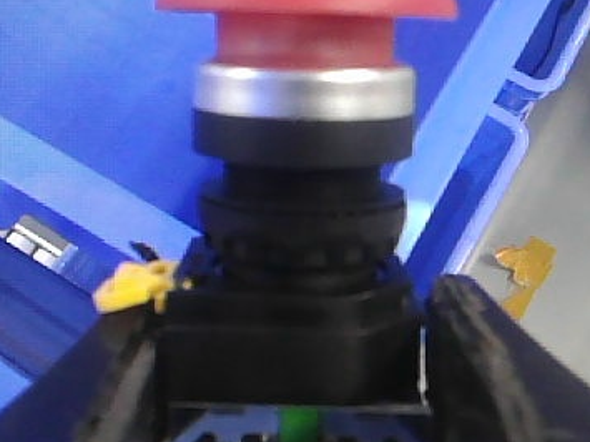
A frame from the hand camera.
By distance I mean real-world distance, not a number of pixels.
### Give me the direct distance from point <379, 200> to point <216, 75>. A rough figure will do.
1 inch

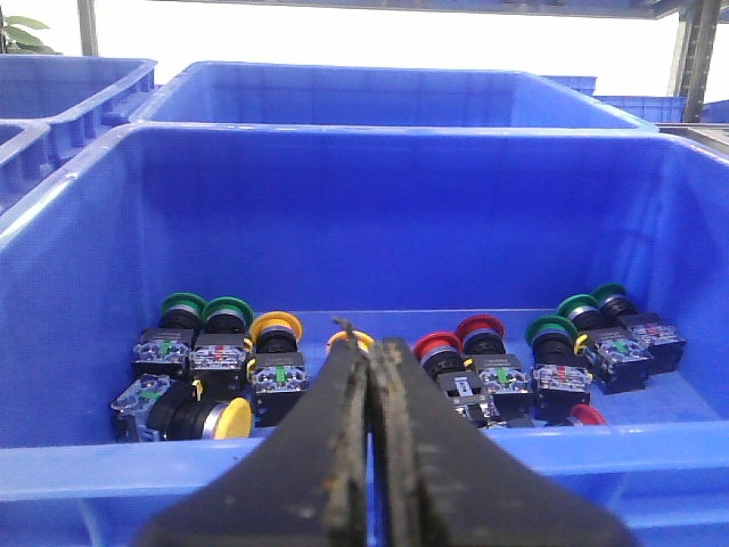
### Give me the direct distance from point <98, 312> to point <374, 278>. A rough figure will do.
8 inches

